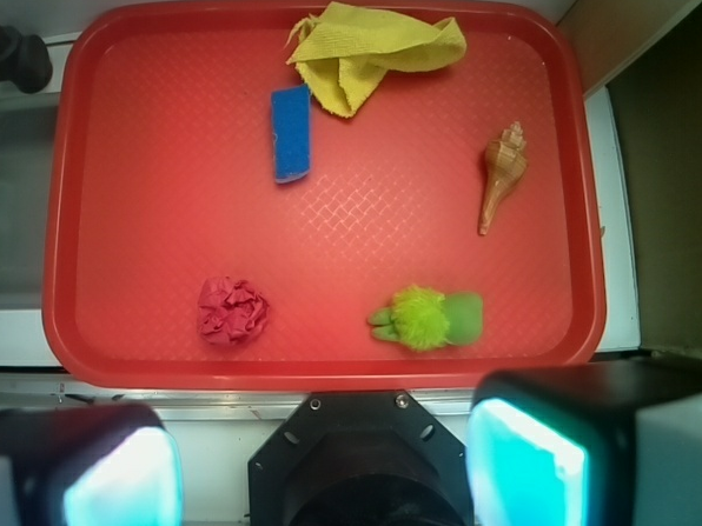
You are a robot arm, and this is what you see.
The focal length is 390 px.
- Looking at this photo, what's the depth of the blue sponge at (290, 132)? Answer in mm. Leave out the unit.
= 278
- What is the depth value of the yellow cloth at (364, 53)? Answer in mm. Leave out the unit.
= 279
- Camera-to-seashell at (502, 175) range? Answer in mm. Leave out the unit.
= 290
